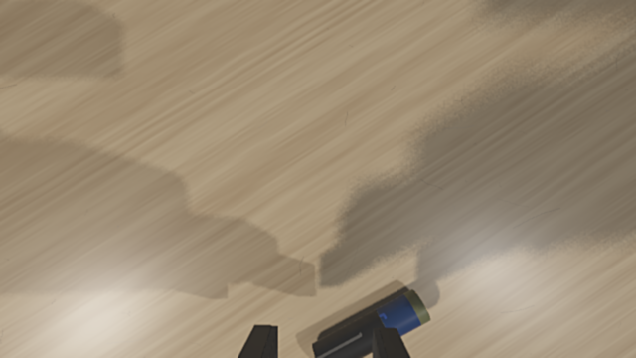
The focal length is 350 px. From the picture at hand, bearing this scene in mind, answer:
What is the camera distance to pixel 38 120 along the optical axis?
0.15 meters

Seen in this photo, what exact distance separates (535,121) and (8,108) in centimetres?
23.2

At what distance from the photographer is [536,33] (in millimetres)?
160

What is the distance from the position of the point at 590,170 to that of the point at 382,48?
11.2 cm

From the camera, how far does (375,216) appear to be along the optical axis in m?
0.16

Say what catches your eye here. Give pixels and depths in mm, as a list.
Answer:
- battery [361,329]: 143 mm

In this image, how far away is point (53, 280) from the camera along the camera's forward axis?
0.487ft

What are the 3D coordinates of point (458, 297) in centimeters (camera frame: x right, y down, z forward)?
(6.4, 5.4, 15.8)

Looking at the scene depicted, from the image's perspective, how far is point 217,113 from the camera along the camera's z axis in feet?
0.50

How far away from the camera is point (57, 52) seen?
14.8cm

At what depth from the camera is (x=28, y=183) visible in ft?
0.48

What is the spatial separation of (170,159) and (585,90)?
0.629ft

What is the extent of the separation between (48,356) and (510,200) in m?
0.21

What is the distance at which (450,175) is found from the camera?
15.7cm

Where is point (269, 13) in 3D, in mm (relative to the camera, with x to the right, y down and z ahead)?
(-21, -73, 153)
